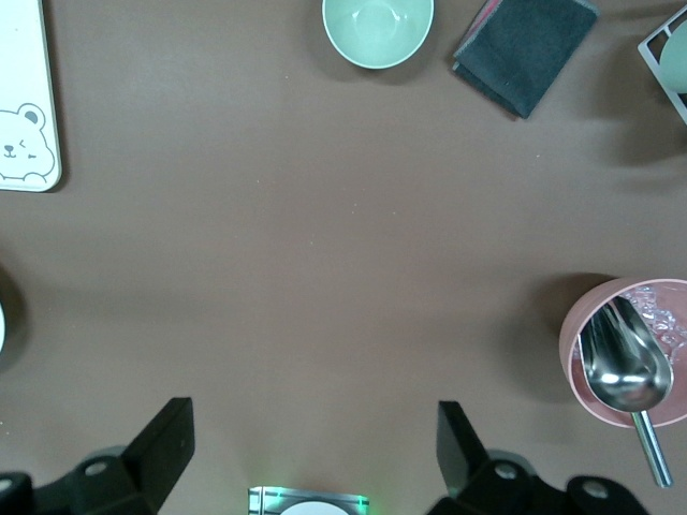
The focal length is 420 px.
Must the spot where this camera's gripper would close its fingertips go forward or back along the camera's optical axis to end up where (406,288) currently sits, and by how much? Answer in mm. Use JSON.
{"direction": "forward", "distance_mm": 417}

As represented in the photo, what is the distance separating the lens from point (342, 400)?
62.6cm

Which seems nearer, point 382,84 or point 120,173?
point 382,84

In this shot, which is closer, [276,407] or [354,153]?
[354,153]

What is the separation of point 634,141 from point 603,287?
19.0 cm

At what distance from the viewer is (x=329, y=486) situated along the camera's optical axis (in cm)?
66.5

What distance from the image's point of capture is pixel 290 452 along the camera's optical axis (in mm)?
651

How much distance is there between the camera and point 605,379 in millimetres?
508

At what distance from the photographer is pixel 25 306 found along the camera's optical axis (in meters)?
0.605

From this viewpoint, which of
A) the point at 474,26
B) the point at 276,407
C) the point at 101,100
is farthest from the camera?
the point at 276,407

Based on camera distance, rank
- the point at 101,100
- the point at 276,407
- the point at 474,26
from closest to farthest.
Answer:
the point at 474,26 < the point at 101,100 < the point at 276,407

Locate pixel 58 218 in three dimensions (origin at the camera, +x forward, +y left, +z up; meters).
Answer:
(0.571, 0.400, 0.057)

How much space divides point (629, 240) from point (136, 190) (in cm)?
66.9

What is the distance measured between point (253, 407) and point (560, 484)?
49.6cm

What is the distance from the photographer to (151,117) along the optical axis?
0.535 metres

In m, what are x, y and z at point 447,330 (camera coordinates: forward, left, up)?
(0.594, -0.144, -0.103)

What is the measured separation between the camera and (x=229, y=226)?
567 mm

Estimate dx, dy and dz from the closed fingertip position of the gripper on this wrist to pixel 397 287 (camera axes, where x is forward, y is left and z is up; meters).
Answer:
(0.417, -0.083, 0.021)

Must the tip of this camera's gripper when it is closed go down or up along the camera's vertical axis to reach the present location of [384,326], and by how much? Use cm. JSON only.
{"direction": "down", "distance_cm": 3.7}

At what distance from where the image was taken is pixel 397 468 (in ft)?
2.140

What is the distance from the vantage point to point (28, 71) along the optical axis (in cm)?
52.4

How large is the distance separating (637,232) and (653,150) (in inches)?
4.17

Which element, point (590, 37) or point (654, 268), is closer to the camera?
point (590, 37)

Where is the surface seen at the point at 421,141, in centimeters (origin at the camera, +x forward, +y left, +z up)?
(53.2, -9.6, 15.2)

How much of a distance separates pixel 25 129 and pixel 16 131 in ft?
0.041

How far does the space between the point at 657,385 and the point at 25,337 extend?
86.2 centimetres

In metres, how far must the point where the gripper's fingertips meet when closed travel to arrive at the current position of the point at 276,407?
0.507
